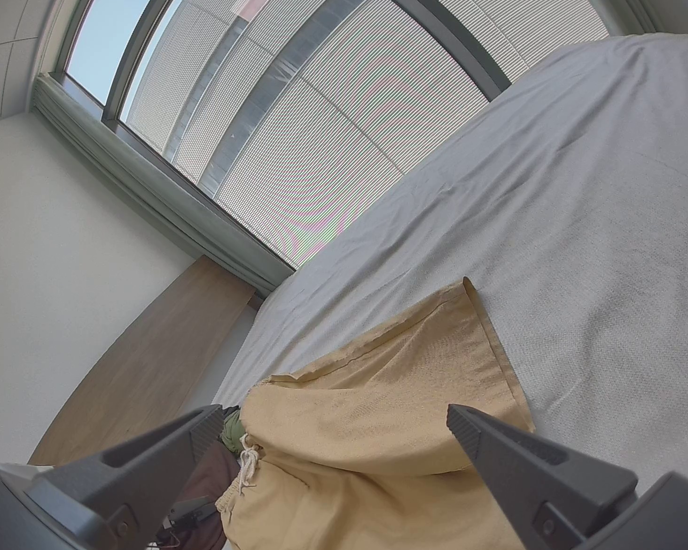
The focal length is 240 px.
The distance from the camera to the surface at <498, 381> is 17.7 centimetres.
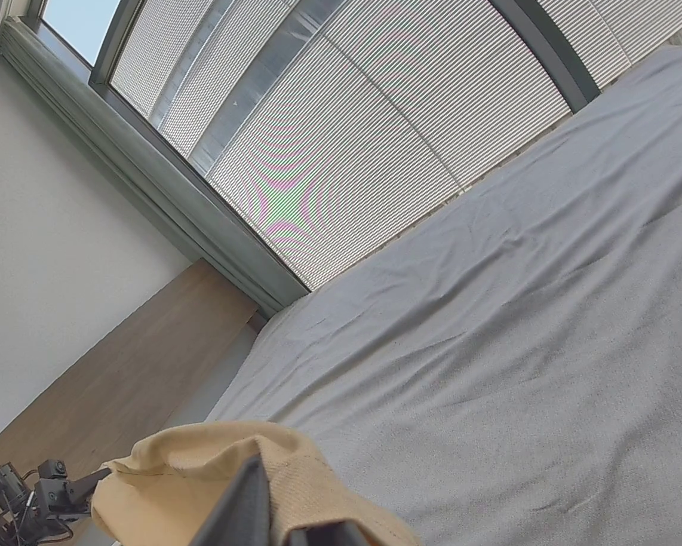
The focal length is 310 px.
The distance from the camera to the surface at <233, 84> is 117.1 centimetres.
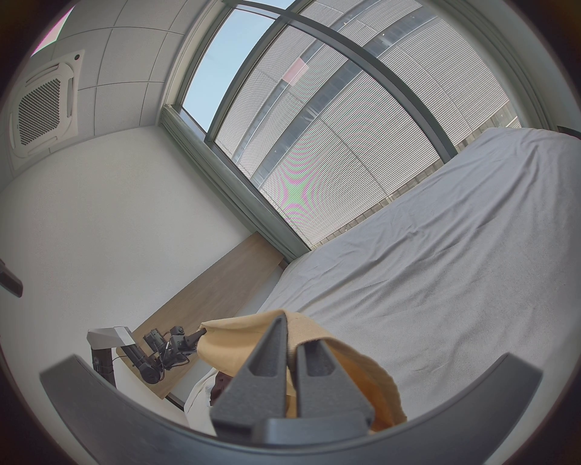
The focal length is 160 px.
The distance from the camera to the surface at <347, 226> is 129.9 centimetres.
